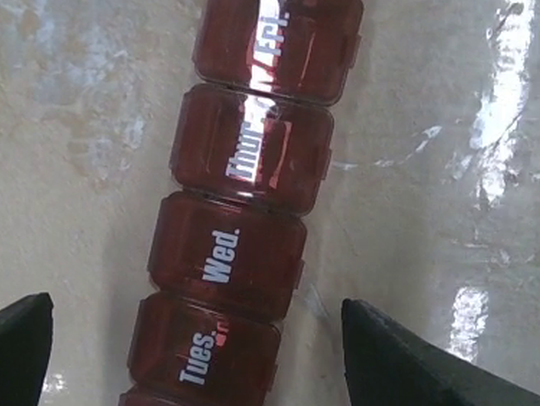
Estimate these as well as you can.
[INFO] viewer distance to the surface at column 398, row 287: 0.16m
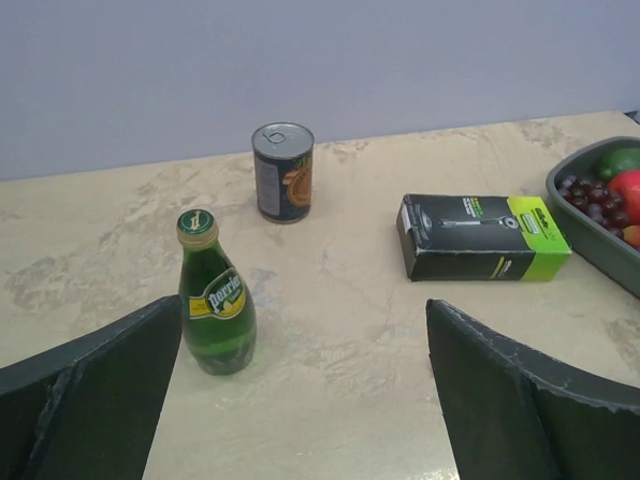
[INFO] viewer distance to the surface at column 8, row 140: 0.55m
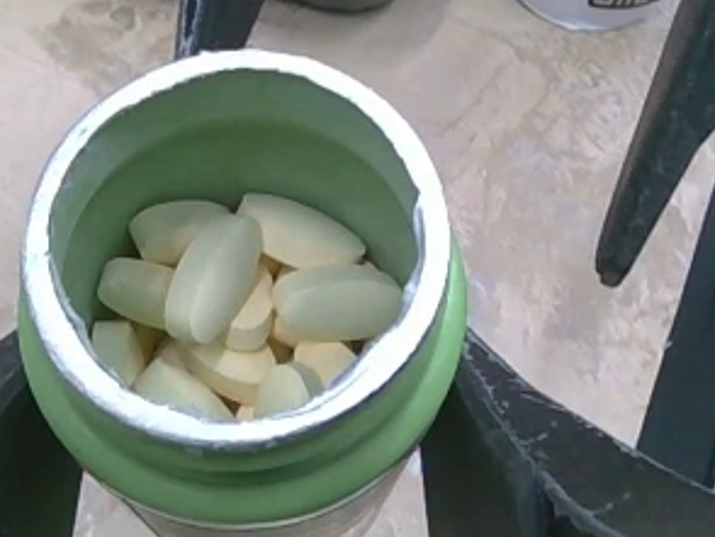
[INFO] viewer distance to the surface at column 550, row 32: 0.50m
